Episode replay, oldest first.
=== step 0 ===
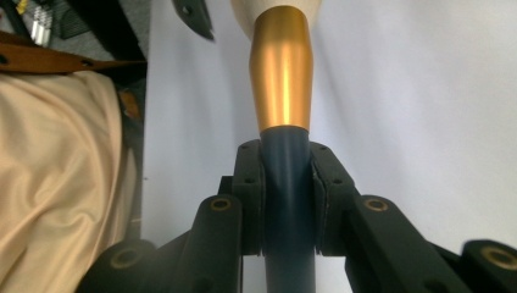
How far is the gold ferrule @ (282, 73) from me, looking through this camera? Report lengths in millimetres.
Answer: Its depth is about 77 mm.
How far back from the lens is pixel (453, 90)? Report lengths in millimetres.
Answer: It's about 176 mm away.
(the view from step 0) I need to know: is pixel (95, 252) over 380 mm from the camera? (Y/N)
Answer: N
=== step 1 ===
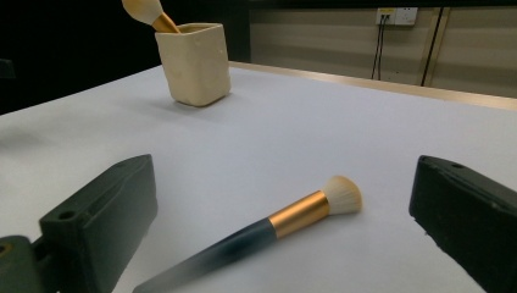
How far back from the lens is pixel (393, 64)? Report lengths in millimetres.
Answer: Somewhere near 1364 mm.
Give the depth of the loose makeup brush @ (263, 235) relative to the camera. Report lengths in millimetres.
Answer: Close to 181 mm.
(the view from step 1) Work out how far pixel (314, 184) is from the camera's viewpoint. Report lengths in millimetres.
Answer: Somewhere near 240 mm.
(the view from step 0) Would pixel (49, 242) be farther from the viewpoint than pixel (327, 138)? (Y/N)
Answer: Y
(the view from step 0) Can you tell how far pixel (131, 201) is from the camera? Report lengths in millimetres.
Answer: About 269 mm from the camera.
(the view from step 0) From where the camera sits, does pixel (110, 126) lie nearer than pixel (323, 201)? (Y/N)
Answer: N
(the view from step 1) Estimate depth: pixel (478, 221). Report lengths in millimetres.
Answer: Roughly 62 mm from the viewpoint.
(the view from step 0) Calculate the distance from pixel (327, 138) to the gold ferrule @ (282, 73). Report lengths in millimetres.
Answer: Straight line: 110 mm.
